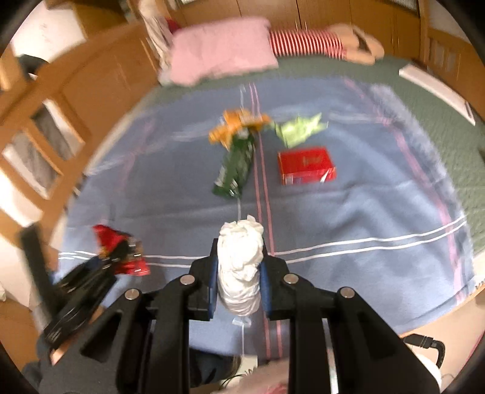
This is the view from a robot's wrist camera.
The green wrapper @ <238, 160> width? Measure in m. Approximately 0.048 m.
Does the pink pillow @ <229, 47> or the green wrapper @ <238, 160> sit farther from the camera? The pink pillow.
